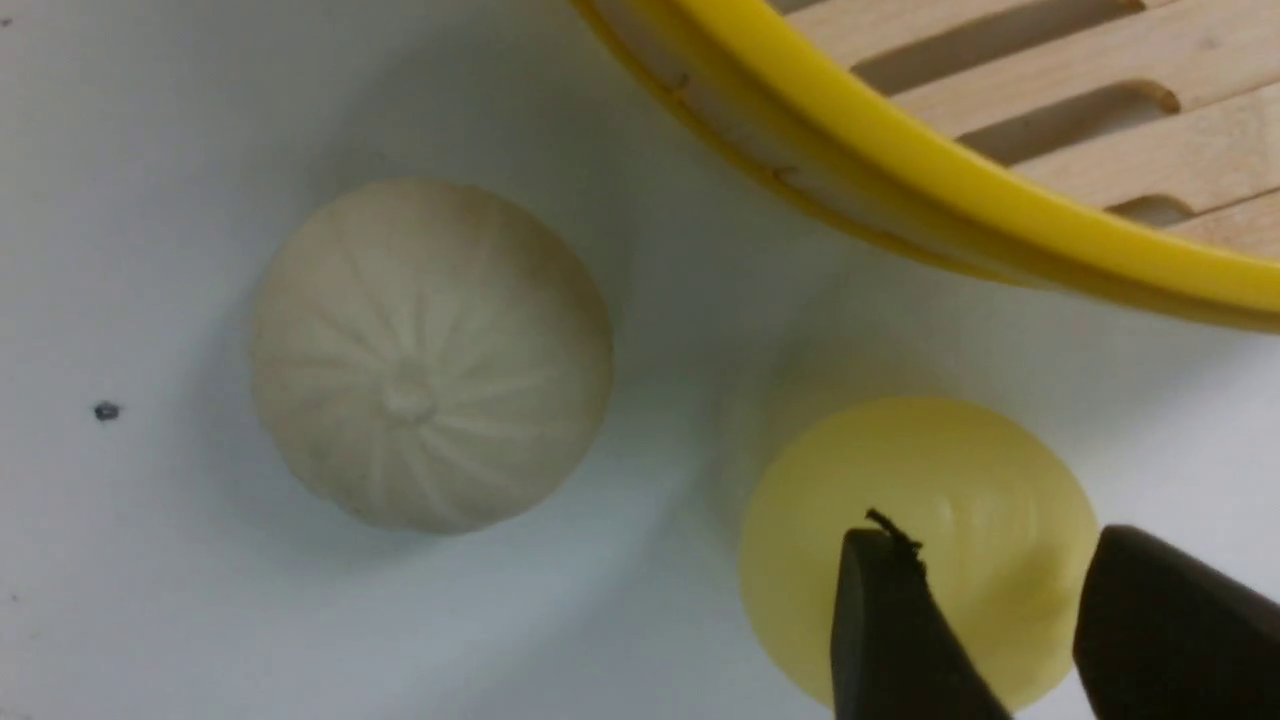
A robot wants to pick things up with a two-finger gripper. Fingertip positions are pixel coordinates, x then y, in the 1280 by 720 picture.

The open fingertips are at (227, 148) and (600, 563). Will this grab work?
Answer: Yes

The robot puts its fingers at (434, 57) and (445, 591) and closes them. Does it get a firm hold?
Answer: Yes

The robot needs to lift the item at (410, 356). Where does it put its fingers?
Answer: [[284, 159], [613, 505]]

